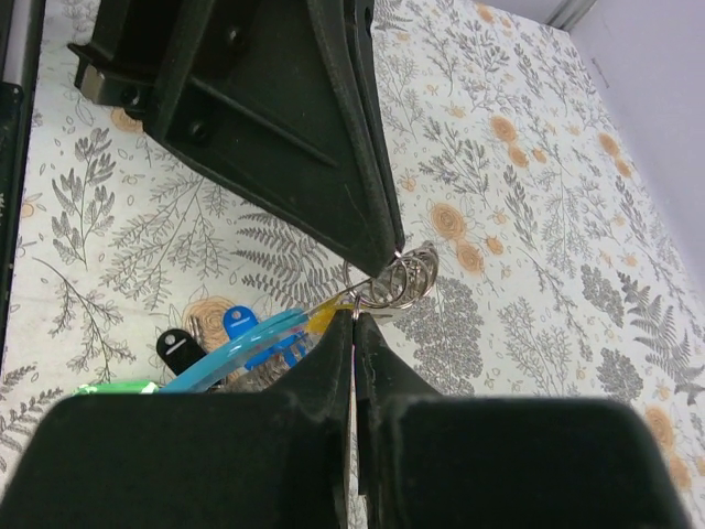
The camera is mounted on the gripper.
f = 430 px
Measured from the camera, the closer of the spot at 597,42 and the spot at 445,339 is the spot at 445,339.
The spot at 241,287 and the spot at 487,338 sit about 211 millimeters from each other.
Between the spot at 336,138 and the spot at 420,346, the one closer to the camera is the spot at 336,138.
Between the spot at 329,101 and the spot at 487,338, the one closer to the camera is the spot at 329,101.
